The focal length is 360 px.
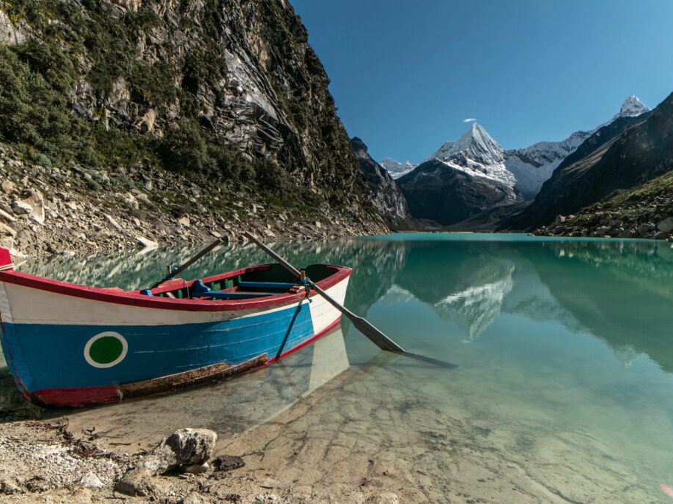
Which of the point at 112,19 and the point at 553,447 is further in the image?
the point at 112,19

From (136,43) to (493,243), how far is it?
63931 millimetres

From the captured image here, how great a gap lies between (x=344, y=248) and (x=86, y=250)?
27078 millimetres

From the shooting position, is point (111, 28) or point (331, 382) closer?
point (331, 382)

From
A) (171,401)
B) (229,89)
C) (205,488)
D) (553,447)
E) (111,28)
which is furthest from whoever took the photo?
(229,89)

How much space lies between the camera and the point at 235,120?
6488 cm

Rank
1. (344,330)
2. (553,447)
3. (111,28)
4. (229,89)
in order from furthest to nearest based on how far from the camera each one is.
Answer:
(229,89)
(111,28)
(344,330)
(553,447)

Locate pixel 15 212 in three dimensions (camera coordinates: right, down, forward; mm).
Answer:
(-19143, -2337, 22359)

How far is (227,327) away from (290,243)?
136 feet

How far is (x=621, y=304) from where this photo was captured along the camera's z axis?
14054 millimetres

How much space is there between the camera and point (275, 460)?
14.9 feet

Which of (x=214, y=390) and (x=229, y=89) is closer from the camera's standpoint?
(x=214, y=390)

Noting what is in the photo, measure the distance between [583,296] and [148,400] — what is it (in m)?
17.4

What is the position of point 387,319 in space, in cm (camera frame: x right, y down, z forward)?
(179, 237, 1249)

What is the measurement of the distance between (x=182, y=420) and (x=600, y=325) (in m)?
12.1

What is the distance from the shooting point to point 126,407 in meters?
5.82

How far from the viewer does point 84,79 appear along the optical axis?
4318 centimetres

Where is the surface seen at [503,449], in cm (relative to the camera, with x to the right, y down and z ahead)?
(228, 270, 481)

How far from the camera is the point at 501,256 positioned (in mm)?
36514

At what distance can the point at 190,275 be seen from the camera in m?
19.6

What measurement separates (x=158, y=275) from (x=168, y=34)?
57827mm

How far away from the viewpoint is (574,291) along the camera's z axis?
17.0m

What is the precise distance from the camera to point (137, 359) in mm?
5952
